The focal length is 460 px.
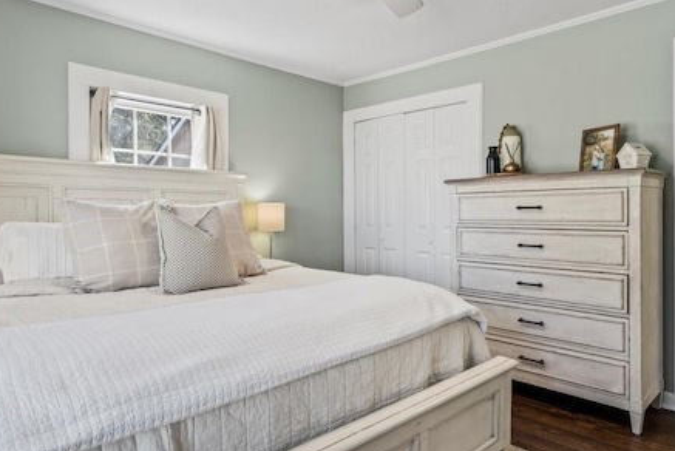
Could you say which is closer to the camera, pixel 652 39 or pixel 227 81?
pixel 652 39

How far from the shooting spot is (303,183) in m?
4.25

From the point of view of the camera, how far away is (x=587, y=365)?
8.68 feet

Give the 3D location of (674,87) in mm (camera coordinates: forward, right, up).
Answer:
(2782, 1961, 806)

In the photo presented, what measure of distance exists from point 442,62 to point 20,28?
2978 mm

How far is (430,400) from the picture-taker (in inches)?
63.3

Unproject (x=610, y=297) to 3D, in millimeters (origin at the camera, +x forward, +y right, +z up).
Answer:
(2558, 1477, -390)

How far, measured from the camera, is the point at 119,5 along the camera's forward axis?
2.82m

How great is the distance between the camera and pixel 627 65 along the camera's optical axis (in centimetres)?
297

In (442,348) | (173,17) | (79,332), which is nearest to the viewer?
(79,332)

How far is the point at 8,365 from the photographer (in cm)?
102

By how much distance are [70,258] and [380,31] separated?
2456mm

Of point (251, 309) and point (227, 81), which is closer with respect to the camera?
point (251, 309)

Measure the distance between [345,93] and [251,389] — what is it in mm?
3872

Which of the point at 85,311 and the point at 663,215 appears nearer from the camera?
the point at 85,311

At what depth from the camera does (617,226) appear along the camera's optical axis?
2.53 m

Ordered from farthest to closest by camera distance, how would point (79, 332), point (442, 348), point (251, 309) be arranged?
point (442, 348)
point (251, 309)
point (79, 332)

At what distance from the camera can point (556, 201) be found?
2758 millimetres

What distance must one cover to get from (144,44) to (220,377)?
2.83 meters

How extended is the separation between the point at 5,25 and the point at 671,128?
12.8 feet

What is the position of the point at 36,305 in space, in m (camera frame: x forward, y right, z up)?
(1.66, -1.10, -0.29)

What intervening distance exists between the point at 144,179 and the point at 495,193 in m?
2.30

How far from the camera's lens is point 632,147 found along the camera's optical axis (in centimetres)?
271
